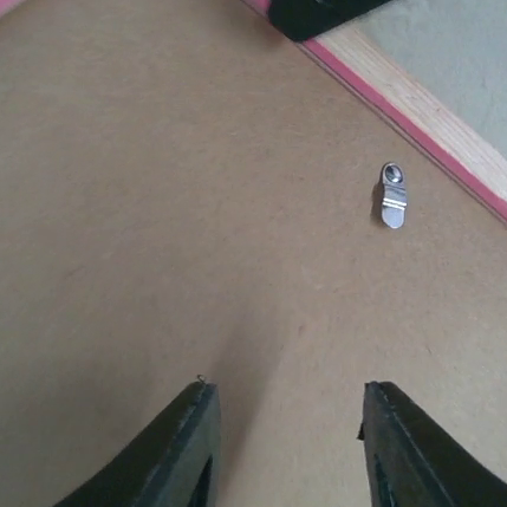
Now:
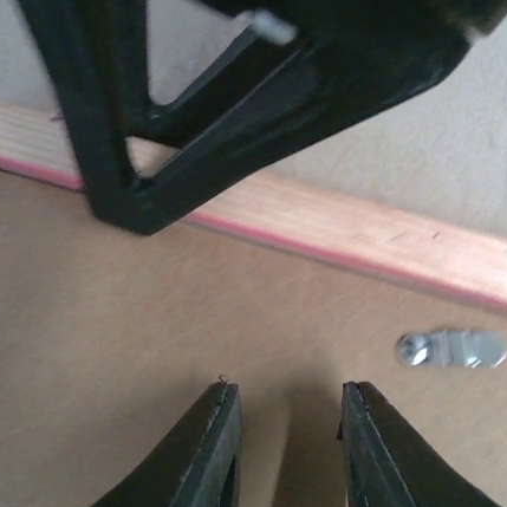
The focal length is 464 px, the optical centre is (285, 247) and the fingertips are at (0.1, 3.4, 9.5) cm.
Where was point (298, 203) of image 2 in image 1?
[365, 52]
